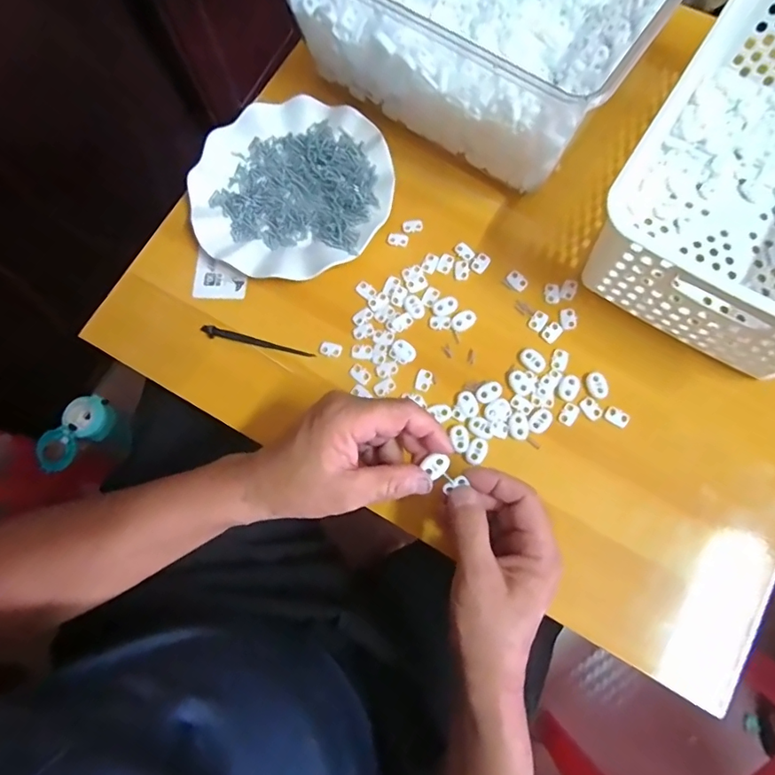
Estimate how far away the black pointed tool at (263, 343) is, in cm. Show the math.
Edges: (200, 329), (313, 357)
Physical size across the line of sight: about 10.3 cm
Size in pixels = sqrt((313 - 200)^2 + (357 - 329)^2) = 116 px
Focal length: about 500 px
Distance from the camera = focal length * physical size / size in pixels = 500 * 10.3 / 116 = 44.4 cm
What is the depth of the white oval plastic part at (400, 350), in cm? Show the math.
Edges: (391, 345), (413, 360)
Physical size across the line of sight: about 2.3 cm
Size in pixels = sqrt((413 - 391)^2 + (360 - 345)^2) = 27 px
Distance from the camera = focal length * physical size / size in pixels = 500 * 2.3 / 27 = 42.6 cm
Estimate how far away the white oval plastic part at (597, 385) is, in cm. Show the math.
Edges: (596, 371), (596, 399)
Physical size across the line of sight: about 2.3 cm
Size in pixels = 399 - 371 = 28 px
Distance from the camera = focal length * physical size / size in pixels = 500 * 2.3 / 28 = 41.1 cm
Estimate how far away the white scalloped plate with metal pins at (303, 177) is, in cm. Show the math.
Edges: (186, 187), (394, 187)
Physical size across the line of sight: about 19.3 cm
Size in pixels = 394 - 186 = 208 px
Distance from the camera = focal length * physical size / size in pixels = 500 * 19.3 / 208 = 46.4 cm
